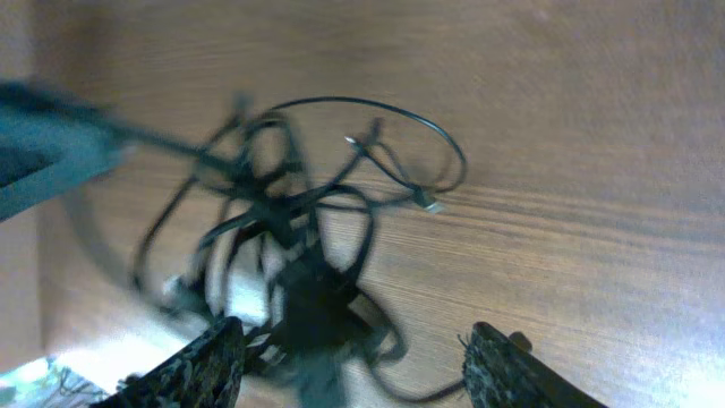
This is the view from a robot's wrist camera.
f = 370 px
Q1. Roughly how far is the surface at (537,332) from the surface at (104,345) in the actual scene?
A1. I get 72.0 cm.

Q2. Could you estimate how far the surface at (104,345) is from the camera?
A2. 65.8 cm or so.

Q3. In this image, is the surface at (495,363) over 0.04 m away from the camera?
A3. Yes.

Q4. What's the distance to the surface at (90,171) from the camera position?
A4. The surface at (90,171) sits about 11.6 cm away.

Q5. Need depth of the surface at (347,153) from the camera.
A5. Close to 37.8 cm.

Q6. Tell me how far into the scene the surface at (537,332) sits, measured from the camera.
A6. About 29.6 cm.

